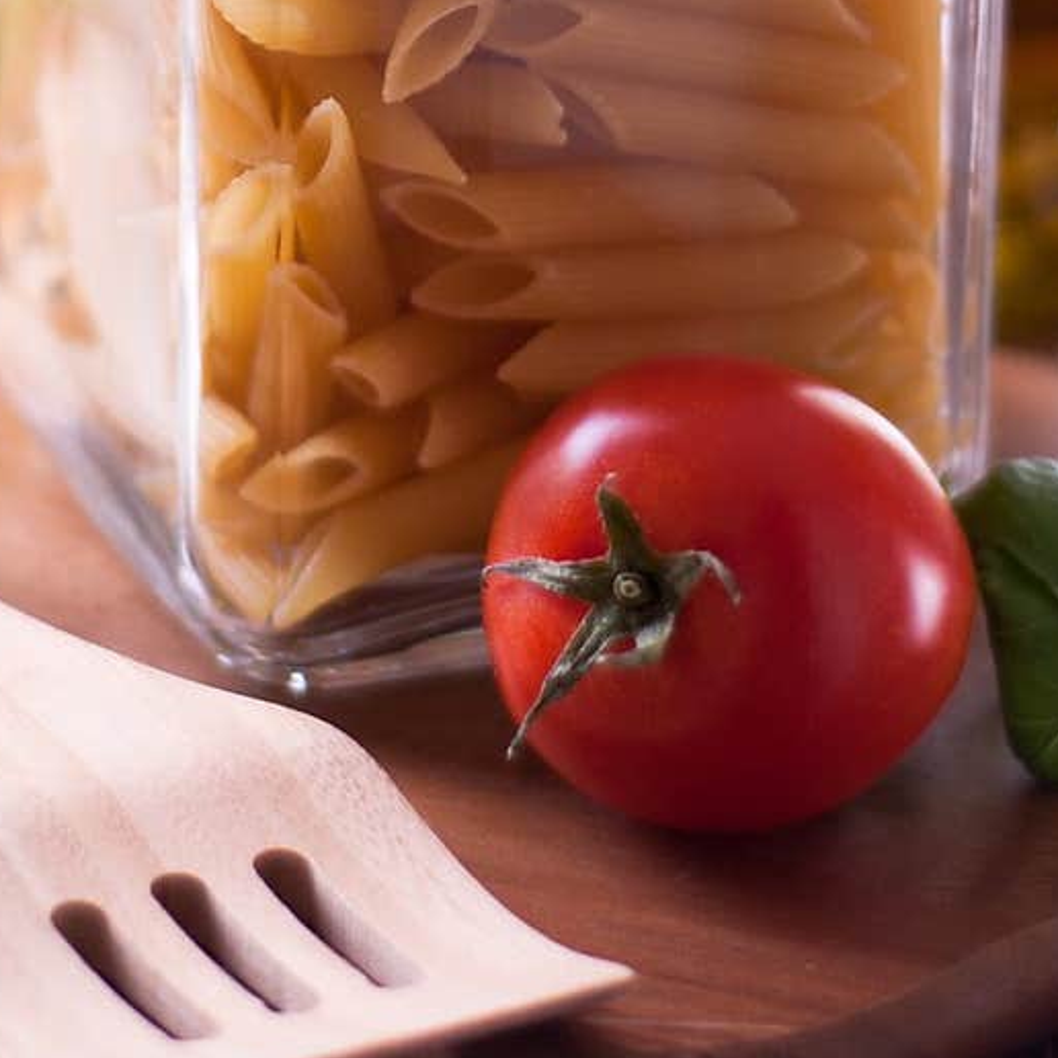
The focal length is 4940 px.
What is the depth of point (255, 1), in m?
0.53
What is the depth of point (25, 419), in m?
0.63
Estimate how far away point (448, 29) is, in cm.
53.0
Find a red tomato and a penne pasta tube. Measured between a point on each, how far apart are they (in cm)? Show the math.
Red tomato: pixel (743, 620), depth ≈ 50.4 cm
Penne pasta tube: pixel (636, 279), depth ≈ 54.6 cm
Gap across the image ≈ 3.3 cm
Depth gap = 54.6 − 50.4 = 4.2 cm
Straight-line distance = √(gap across the image² + depth gap²) = √(3.3² + 4.2²) = 5.3 cm
